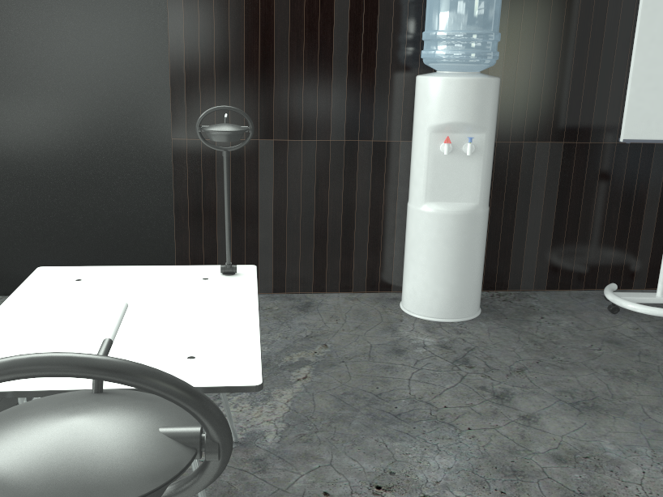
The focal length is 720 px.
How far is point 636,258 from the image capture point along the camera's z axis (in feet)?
14.1

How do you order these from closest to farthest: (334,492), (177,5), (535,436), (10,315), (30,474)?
(30,474) < (10,315) < (334,492) < (535,436) < (177,5)

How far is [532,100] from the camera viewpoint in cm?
393

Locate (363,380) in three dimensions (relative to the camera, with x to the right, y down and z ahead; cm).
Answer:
(13, 56, 307)

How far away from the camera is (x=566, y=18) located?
3834 millimetres

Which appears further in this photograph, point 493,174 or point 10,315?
point 493,174

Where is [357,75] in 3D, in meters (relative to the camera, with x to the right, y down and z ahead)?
(0.14, -0.92, 3.79)

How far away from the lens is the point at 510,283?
4251mm

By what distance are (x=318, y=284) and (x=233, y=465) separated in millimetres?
1789

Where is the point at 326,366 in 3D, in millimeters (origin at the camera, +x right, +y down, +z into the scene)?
(-24, 519, 3188)

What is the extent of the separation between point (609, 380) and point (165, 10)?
2748 mm

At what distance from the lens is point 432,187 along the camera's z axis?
3589 millimetres

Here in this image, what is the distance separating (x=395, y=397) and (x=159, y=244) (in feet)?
5.58

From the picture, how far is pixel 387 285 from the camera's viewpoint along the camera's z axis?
164 inches

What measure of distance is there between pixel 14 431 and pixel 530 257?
4.08 metres

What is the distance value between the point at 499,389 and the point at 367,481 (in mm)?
889

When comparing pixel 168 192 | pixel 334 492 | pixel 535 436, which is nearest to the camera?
pixel 334 492

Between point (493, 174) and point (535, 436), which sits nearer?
point (535, 436)

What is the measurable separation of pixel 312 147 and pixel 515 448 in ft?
6.38

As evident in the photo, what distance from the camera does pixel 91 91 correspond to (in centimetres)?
367

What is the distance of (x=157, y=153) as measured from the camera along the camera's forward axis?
3.80m

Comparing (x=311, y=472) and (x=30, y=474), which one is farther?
(x=311, y=472)

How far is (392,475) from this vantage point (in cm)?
240
